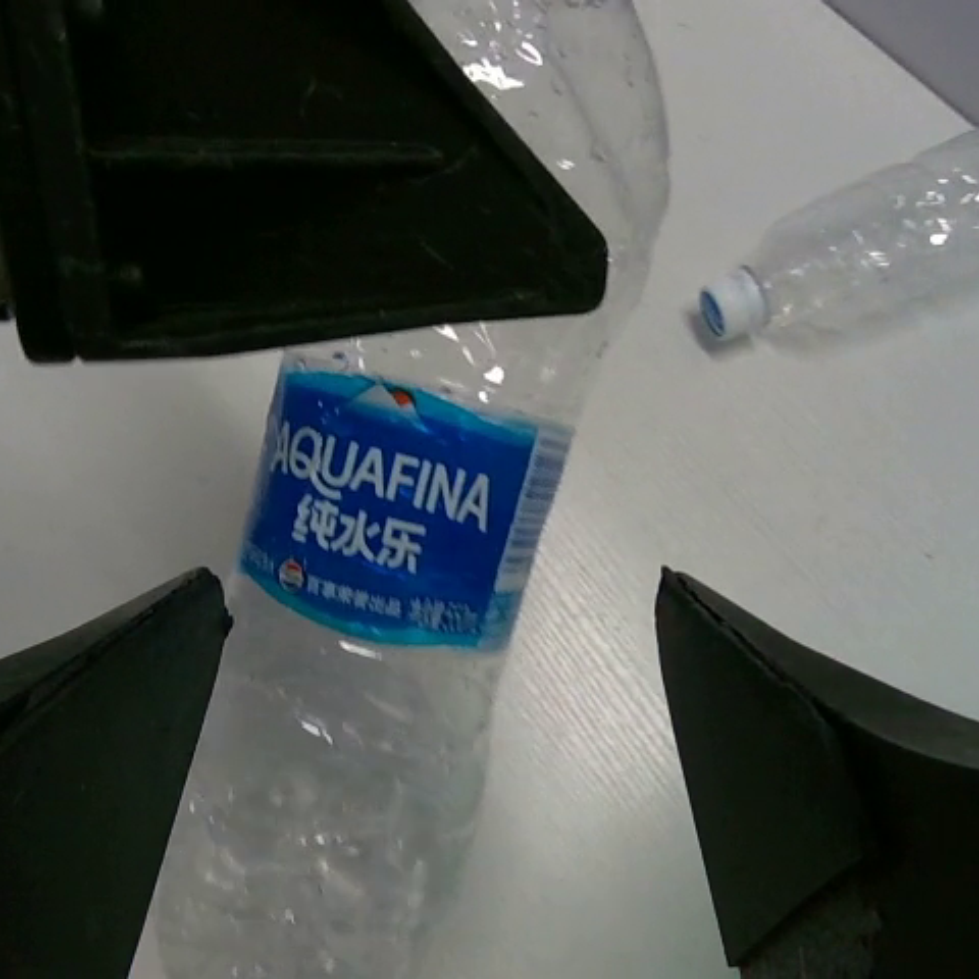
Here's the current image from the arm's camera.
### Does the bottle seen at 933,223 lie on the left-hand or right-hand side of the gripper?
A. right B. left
A. right

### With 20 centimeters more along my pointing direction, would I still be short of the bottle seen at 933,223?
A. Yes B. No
A. Yes

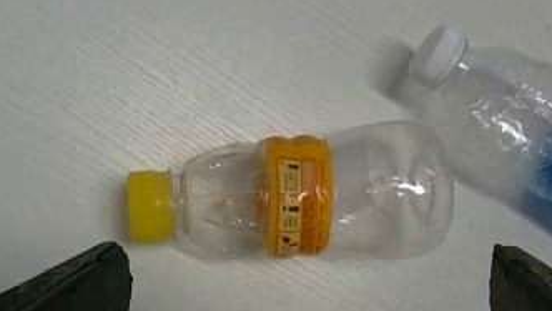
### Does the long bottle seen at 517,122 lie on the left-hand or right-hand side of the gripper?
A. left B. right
B. right

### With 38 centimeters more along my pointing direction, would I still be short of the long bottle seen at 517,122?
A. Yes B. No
B. No

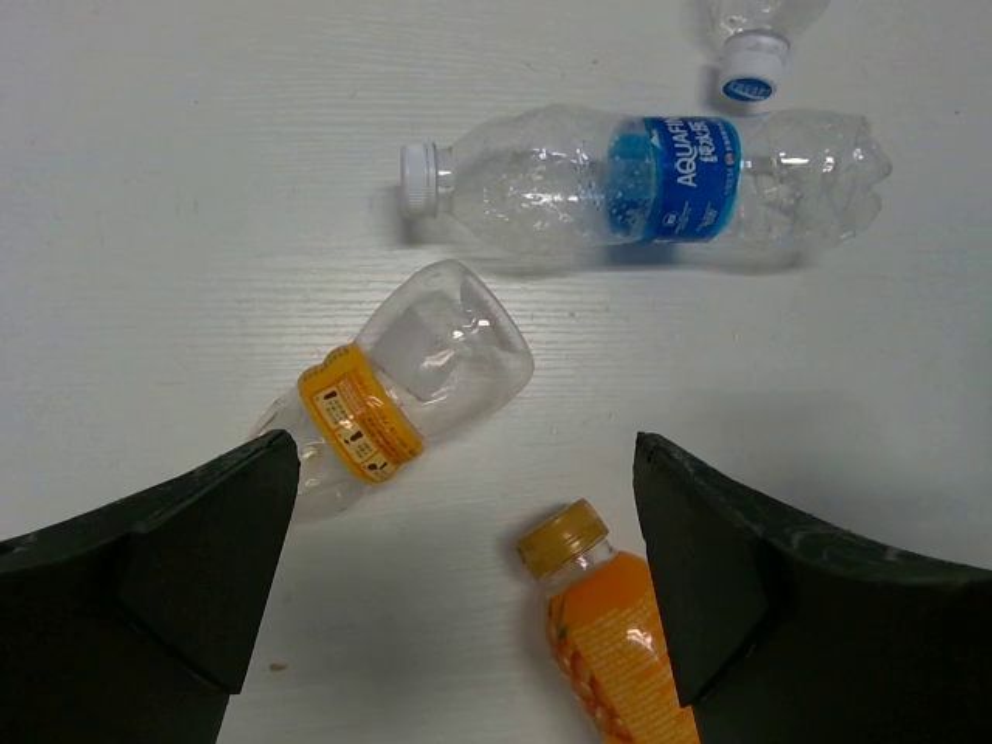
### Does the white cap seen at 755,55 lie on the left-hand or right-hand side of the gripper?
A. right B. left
A. right

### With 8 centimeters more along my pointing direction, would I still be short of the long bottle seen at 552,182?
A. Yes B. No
A. Yes

